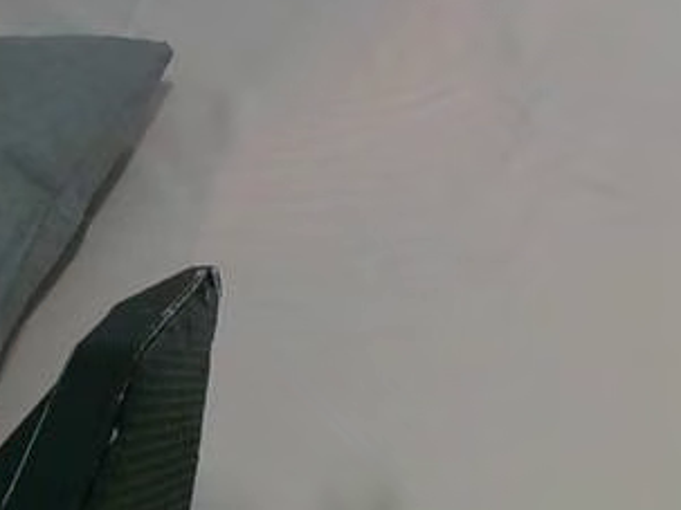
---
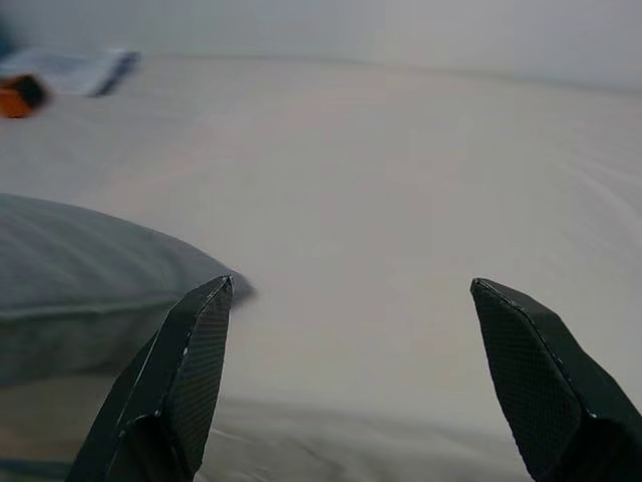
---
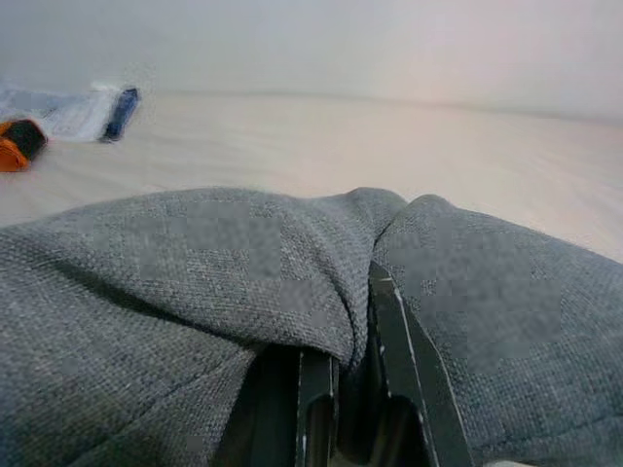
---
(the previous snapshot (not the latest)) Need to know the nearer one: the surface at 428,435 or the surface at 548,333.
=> The surface at 548,333.
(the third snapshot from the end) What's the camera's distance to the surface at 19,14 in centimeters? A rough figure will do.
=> About 64 cm.
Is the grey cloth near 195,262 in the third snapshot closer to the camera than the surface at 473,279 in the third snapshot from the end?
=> Yes.
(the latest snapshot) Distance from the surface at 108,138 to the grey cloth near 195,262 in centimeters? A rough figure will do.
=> About 79 cm.
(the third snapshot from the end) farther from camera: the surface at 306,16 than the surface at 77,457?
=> Yes.
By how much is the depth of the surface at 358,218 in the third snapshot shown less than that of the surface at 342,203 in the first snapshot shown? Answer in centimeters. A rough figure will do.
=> 38 cm.
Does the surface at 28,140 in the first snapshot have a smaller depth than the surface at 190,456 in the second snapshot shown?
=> No.
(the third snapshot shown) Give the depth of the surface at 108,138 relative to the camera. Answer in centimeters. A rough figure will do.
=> About 75 cm.
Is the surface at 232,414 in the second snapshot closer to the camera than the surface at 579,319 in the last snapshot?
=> No.
